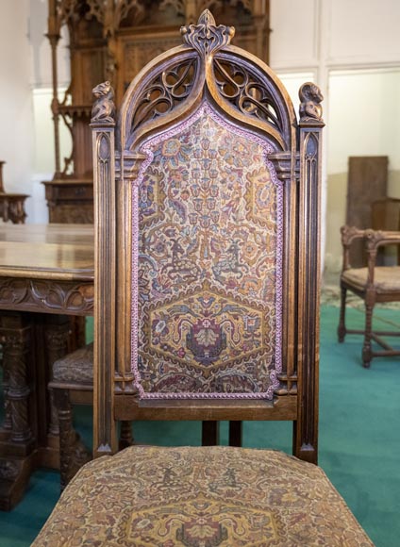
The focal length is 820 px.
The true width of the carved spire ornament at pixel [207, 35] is 0.10 metres.
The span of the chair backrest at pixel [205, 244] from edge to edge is 0.41 metres.
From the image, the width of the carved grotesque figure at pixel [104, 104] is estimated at 0.04 metres.
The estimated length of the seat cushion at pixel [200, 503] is 0.47 metres.
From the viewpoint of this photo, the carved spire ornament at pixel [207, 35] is 1.50 metres away.
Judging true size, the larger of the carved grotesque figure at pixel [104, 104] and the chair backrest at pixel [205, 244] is the chair backrest.
